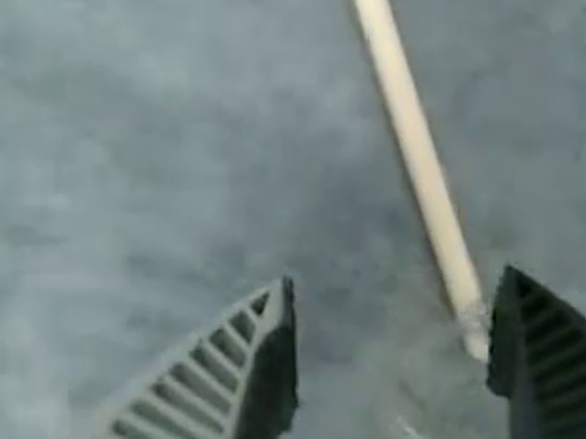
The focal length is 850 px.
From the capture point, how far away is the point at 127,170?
15.4 cm

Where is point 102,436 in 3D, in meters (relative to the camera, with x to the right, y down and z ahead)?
(-0.020, 0.023, 0.096)

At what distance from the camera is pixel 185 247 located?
0.527 ft

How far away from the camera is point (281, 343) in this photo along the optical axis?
0.392 feet

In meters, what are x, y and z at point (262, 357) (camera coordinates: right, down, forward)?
(-0.004, 0.017, 0.111)

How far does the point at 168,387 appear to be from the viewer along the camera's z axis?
0.339 ft

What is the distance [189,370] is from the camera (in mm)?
106

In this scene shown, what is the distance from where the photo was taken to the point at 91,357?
16.2 cm

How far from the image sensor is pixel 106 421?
9.8cm

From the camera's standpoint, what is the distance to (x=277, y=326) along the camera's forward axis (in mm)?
117

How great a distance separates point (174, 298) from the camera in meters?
0.162

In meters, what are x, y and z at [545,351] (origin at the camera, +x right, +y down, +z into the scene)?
(0.032, 0.017, 0.109)
